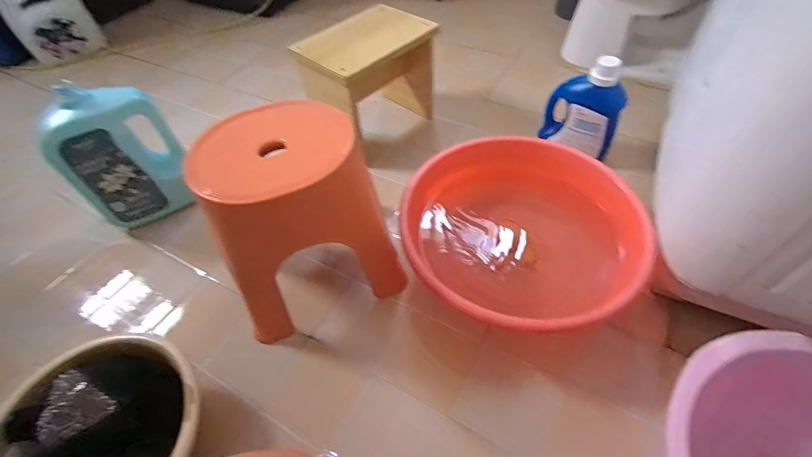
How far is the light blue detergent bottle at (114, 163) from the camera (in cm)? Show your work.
Edge pixels: (53, 85), (179, 210)
True size: about 39.6 cm
Size in pixels = sqrt((179 - 53)^2 + (210 - 85)^2) = 177 px
Focal length: about 390 px
Distance from the camera = focal length * true size / size in pixels = 390 * 39.6 / 177 = 87.3 cm
